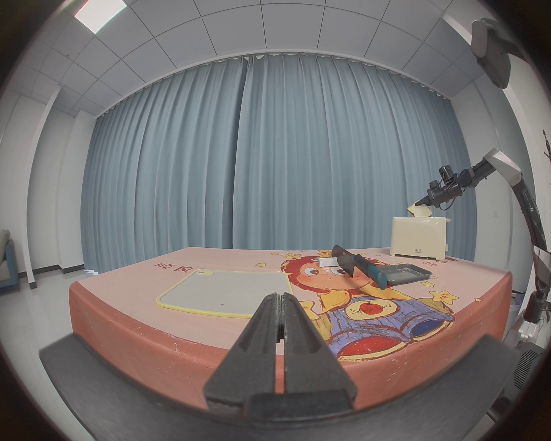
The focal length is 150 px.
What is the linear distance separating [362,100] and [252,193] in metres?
1.46

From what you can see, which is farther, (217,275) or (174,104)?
(174,104)

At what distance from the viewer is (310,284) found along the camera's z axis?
321mm

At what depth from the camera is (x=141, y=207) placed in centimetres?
125.9

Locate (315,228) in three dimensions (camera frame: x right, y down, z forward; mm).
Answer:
(312, 66, 1165)

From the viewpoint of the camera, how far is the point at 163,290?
0.24 m

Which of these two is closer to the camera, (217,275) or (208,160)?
(217,275)

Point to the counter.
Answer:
(126, 282)

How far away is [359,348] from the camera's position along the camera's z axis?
0.13m

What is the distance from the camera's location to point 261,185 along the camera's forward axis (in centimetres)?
117.2

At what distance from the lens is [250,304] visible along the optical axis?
234 millimetres

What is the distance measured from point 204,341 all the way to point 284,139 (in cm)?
132.4

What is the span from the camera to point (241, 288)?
0.29 metres

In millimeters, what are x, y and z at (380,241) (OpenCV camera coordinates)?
(927, 184, 1156)

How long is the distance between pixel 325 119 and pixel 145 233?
210.2cm

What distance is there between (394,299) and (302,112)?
1.47m

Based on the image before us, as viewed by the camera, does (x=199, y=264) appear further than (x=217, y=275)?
Yes

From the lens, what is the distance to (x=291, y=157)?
3.840 feet
